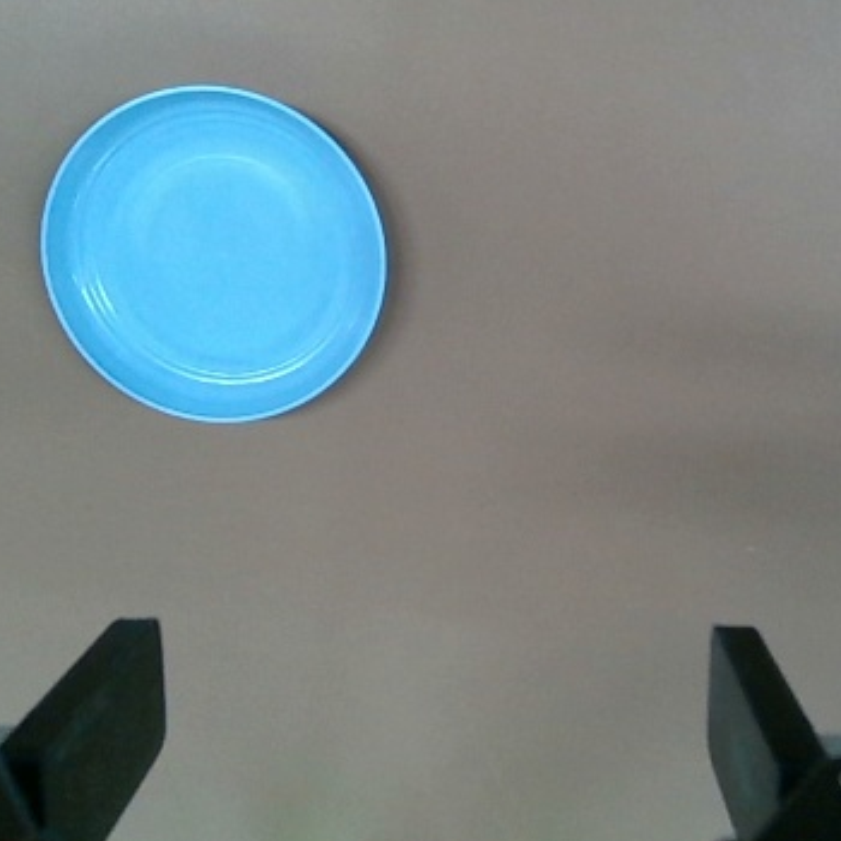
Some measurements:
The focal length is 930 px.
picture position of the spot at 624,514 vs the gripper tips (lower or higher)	higher
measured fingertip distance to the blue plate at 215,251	0.431 meters
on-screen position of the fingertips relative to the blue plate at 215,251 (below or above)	below
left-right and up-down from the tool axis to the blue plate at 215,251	0.158 meters left / 0.046 meters up
